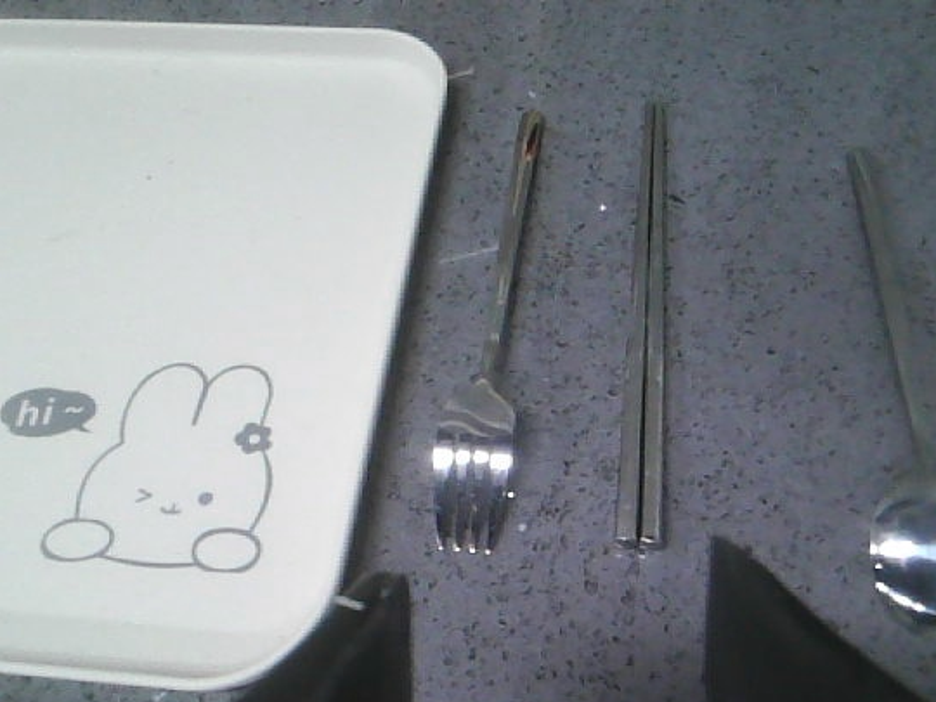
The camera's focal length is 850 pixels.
lateral and vertical fingertip move to the white plate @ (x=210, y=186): Left 13.3 centimetres, up 3.1 centimetres.
the white plate distance to camera: 32.9 centimetres.
lateral gap from the gripper to the grey rabbit drawing: Left 11.8 centimetres.
fingertip plane to the spoon: 12.3 centimetres.
fingertip-to-fork distance: 15.4 centimetres.
the spoon side relative to gripper (left/right): Right.
lens-to-grey rabbit drawing distance: 26.5 centimetres.
